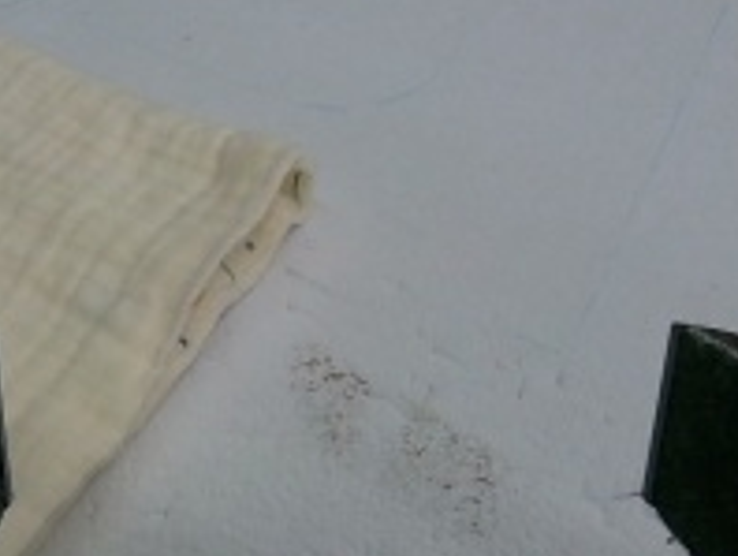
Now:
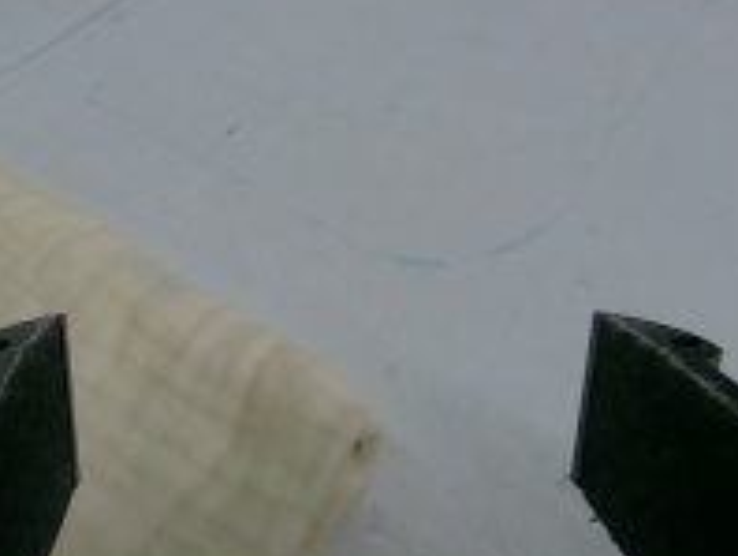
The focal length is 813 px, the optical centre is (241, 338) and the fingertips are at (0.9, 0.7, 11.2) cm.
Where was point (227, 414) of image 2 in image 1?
[207, 167]
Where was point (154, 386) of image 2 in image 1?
[154, 157]
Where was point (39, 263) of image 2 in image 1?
[63, 93]
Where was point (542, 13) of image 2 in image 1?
out of view
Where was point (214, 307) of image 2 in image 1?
[192, 111]
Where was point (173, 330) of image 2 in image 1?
[164, 125]
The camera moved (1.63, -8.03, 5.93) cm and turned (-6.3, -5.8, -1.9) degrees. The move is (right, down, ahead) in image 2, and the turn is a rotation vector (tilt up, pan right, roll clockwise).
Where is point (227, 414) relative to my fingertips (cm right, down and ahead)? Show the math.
In image 1: (207, 167)
Lens distortion: small
With the camera's turn undone = (207, 167) rotated by (6.3, 5.8, 1.9) degrees = (297, 71)
Disparity in y = 71 − 414 = -343 px
Pixels from centre = 71 − 338 = -267 px
Depth = (focal length × move down − pixels from centre × move ahead) ÷ disparity = (813 × (-8.03) − (-267) × 5.93) ÷ (-343) = (-6528.39 − (-1583.31)) ÷ (-343) = -4945.08 ÷ (-343) = 14.4 cm
Right of the camera = (x − centre x) × depth ÷ focal length = (227 − 241) × 14.4 ÷ 813 = -0.2 cm
Down from the camera = (y − centre y) × depth ÷ focal length = (414 − 338) × 14.4 ÷ 813 = 1.3 cm
Offset = (right, down, depth) − fingertips = (-0.2, 1.3, 14.4) − (0.9, 0.7, 11.2) = (-1.1, 0.6, 3.2) cm
Would the fingertips close on that exact spot? no
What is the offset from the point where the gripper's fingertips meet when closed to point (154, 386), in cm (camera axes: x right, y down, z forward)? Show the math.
In image 1: (154, 157)
Lens distortion: small
With the camera's turn undone = (154, 157) rotated by (6.3, 5.8, 1.9) degrees = (243, 60)
Disparity in y = 60 − 386 = -326 px
Pixels from centre = 60 − 338 = -278 px
Depth = (focal length × move down − pixels from centre × move ahead) ÷ disparity = (813 × (-8.03) − (-278) × 5.93) ÷ (-326) = (-6528.39 − (-1648.54)) ÷ (-326) = -4879.85 ÷ (-326) = 15.0 cm
Right of the camera = (x − centre x) × depth ÷ focal length = (154 − 241) × 15.0 ÷ 813 = -1.6 cm
Down from the camera = (y − centre y) × depth ÷ focal length = (386 − 338) × 15.0 ÷ 813 = 0.9 cm
Offset = (right, down, depth) − fingertips = (-1.6, 0.9, 15.0) − (0.9, 0.7, 11.2) = (-2.5, 0.2, 3.8) cm
Would the fingertips close on that exact spot? no
